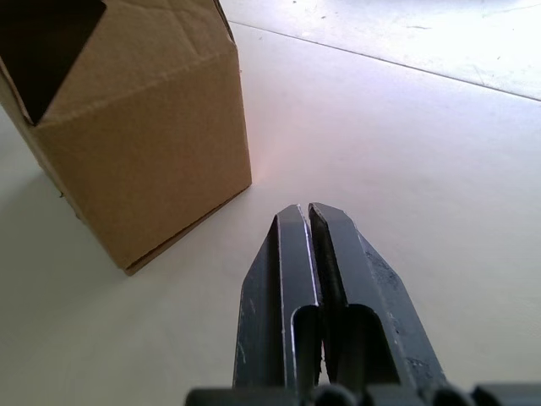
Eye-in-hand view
Out of the surface at [145, 46] and the surface at [382, 38], which one is the farther away? Use a full sentence. -> When the surface at [145, 46] and the surface at [382, 38] are compared by camera distance, the farther is the surface at [382, 38].
Now find how far the surface at [504, 96] is from the surface at [449, 102]. Use inches. Roughly is fine. Use a full sentence. -> The direct distance between the surface at [449, 102] and the surface at [504, 96] works out to 1 inch.
camera to the surface at [449, 102] distance pls
Use inches. Roughly is fine. Use a full sentence. -> The surface at [449, 102] appears at a camera distance of 7 inches.
